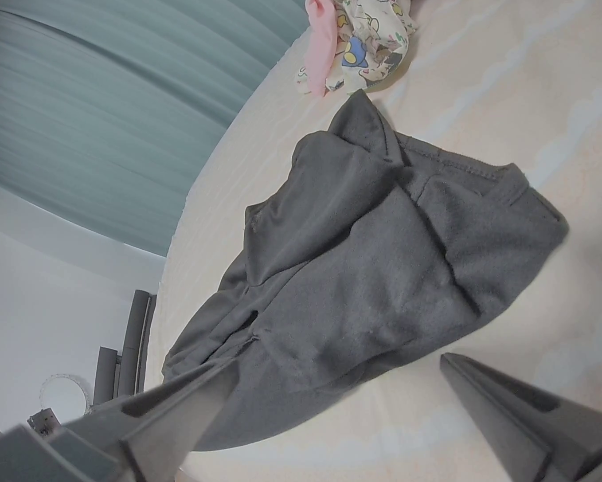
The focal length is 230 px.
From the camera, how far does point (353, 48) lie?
0.638 feet

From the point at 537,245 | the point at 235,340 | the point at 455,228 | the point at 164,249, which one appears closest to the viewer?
the point at 537,245

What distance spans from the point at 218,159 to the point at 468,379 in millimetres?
1042

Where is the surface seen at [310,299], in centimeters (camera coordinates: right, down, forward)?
(0.6, 3.9, 15.1)

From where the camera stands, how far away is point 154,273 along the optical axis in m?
2.33

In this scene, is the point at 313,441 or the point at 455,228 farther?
the point at 313,441

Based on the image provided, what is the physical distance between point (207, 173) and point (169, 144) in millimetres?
862

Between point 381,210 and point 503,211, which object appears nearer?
point 503,211

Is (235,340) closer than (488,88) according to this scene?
No

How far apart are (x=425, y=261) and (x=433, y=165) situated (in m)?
0.07

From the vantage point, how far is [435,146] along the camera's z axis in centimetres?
12.8

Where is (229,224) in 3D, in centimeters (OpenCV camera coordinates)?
(-13.2, -3.0, 42.1)

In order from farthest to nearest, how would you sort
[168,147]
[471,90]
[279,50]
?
[168,147] > [279,50] > [471,90]

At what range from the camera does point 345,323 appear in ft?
0.40

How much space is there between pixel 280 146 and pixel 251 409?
35.0cm

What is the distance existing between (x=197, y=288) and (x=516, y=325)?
500mm

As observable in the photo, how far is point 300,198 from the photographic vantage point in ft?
0.68

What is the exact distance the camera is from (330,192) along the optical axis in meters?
0.17

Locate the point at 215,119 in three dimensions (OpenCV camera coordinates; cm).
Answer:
(-62.7, -85.9, 150.9)

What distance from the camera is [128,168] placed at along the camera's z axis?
1658 mm

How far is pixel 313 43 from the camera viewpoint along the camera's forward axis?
0.914 feet

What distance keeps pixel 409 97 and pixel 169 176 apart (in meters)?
2.08

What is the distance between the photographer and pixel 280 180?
0.999 feet
